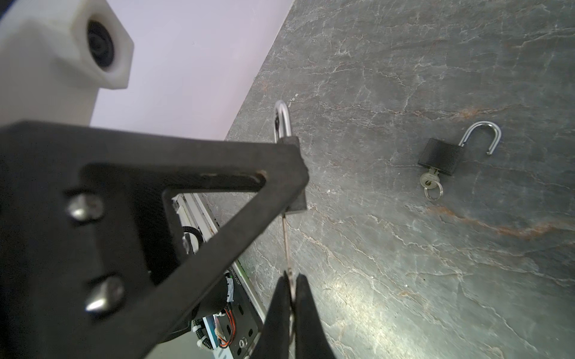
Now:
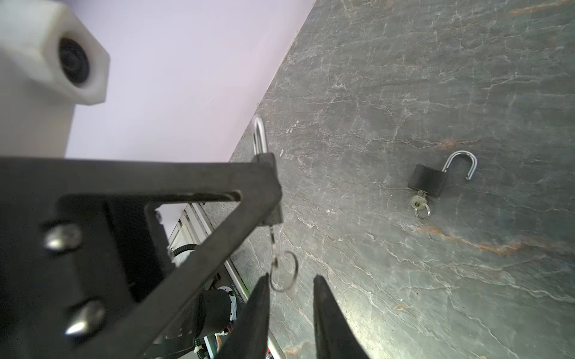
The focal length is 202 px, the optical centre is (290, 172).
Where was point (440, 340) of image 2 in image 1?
[448, 329]
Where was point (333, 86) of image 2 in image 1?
[335, 54]
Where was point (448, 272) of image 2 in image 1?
[460, 257]
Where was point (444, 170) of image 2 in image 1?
[461, 144]
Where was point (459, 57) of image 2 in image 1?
[485, 11]
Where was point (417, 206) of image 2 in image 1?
[427, 185]
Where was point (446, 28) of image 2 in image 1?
out of view
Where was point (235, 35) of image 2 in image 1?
out of view
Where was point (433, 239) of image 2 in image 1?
[445, 221]
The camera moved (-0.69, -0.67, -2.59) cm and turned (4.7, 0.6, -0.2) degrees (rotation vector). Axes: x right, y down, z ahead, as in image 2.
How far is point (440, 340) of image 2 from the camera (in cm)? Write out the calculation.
In image 1: (448, 329)
Lens distortion: small, but non-square pixels can throw off triangulation
Estimated depth ≈ 19.7 cm
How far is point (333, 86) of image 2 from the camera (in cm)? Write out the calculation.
In image 1: (335, 54)
Lens distortion: small, but non-square pixels can throw off triangulation
Estimated depth ≈ 38.7 cm
